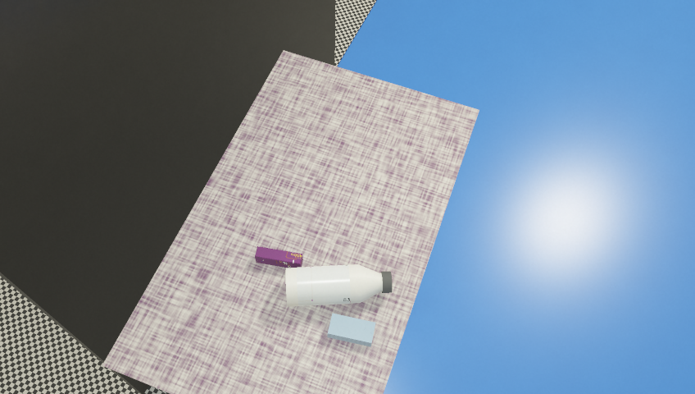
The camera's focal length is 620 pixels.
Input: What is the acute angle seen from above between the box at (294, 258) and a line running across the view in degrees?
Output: 10
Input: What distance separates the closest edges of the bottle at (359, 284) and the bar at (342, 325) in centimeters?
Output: 1.2
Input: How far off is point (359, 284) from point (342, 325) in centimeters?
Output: 6.1
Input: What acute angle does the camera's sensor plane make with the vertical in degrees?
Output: 60
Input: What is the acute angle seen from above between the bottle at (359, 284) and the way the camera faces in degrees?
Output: 84
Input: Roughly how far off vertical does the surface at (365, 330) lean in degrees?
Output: 90
